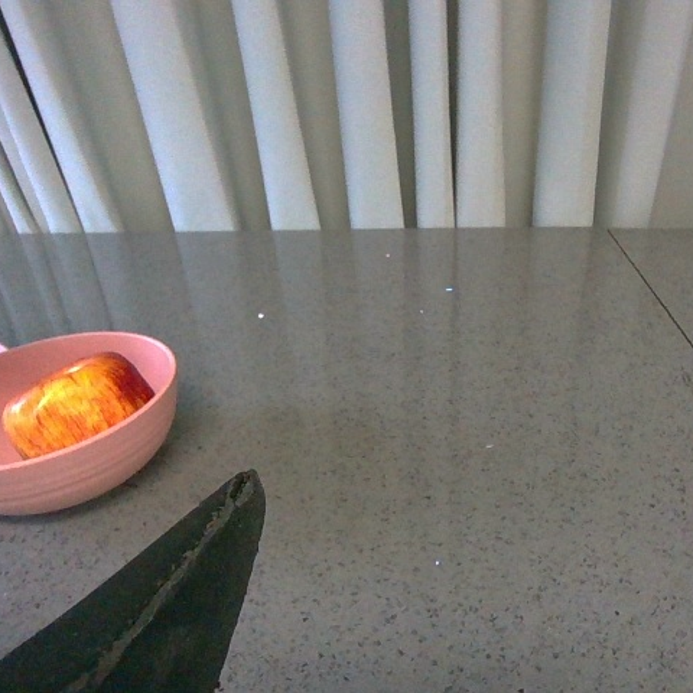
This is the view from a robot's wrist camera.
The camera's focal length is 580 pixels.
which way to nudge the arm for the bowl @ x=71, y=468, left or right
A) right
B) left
B
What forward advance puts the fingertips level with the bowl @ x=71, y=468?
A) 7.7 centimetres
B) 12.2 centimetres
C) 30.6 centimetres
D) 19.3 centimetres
B
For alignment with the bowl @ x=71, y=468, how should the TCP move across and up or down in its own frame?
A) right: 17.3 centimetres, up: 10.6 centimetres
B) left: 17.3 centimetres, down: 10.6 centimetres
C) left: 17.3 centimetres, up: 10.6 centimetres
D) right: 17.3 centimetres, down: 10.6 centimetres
B
